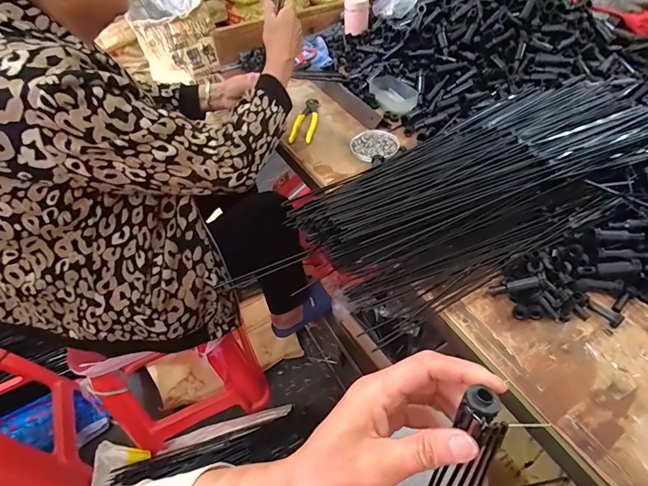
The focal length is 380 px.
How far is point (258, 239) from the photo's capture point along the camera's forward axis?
785 mm

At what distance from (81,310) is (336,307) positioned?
0.636 m

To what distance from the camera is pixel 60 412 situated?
1.055 metres

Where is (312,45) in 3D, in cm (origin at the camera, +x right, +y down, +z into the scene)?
(-3.1, -52.8, 101.6)

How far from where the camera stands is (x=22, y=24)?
1.519 feet

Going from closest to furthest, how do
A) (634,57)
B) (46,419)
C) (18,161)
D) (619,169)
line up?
(18,161) → (619,169) → (634,57) → (46,419)

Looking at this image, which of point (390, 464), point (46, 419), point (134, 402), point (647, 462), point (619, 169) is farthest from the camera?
point (46, 419)

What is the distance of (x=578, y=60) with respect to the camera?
2.373 feet

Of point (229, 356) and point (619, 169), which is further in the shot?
point (229, 356)

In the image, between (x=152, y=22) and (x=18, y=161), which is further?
(x=152, y=22)

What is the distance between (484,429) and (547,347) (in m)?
0.284

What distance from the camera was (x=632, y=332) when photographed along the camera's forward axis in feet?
1.465

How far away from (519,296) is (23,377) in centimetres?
128.7

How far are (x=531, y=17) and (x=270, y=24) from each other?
1.695ft

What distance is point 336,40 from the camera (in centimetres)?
102.7

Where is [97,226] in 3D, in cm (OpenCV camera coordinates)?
(-35.9, -2.6, 60.3)

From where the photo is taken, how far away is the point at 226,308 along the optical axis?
30.95 inches

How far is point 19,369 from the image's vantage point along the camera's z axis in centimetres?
104.8

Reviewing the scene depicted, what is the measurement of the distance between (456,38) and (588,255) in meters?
0.541

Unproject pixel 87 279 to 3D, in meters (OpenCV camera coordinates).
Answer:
(-0.389, 0.060, 0.625)

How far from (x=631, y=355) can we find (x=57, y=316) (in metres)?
0.830

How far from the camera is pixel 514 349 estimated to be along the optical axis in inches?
17.45

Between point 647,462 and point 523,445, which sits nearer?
point 647,462
